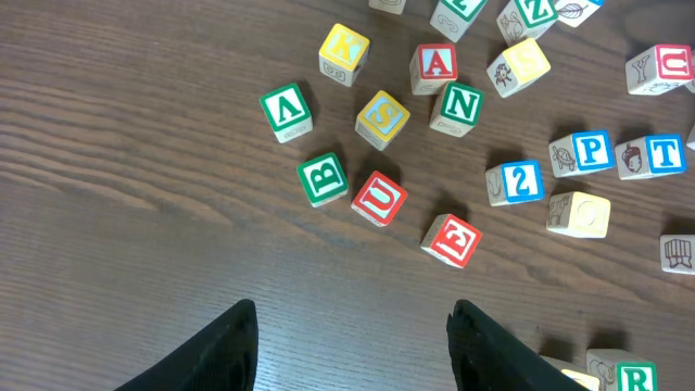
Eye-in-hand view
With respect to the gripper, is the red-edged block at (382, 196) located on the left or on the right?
right
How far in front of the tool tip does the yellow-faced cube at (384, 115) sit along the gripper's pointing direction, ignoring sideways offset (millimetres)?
about 192 millimetres
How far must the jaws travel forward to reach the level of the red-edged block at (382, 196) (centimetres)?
about 15.9 centimetres
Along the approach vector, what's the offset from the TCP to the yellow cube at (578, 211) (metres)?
about 0.160 metres
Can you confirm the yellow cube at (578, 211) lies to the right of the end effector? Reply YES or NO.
YES
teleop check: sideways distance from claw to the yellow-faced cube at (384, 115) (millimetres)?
right 26 millimetres
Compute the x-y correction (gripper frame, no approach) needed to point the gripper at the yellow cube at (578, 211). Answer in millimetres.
right 171 millimetres, down 54 millimetres
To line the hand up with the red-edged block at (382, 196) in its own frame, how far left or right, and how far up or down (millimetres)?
right 24 millimetres, down 40 millimetres
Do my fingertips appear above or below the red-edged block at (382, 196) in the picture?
below
